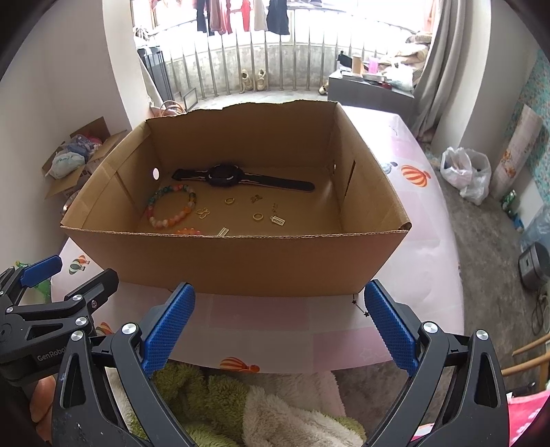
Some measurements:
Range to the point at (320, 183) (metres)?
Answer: 0.297
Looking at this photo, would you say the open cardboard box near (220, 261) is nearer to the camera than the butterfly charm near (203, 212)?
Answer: yep
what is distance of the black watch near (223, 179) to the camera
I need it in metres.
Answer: 0.290
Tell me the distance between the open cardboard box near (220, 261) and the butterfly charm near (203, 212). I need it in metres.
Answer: 0.151
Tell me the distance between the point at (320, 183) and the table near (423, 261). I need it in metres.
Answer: 0.180
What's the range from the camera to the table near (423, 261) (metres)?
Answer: 0.215
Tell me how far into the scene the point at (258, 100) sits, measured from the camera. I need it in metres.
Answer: 1.881
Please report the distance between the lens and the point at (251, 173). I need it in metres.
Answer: 0.307
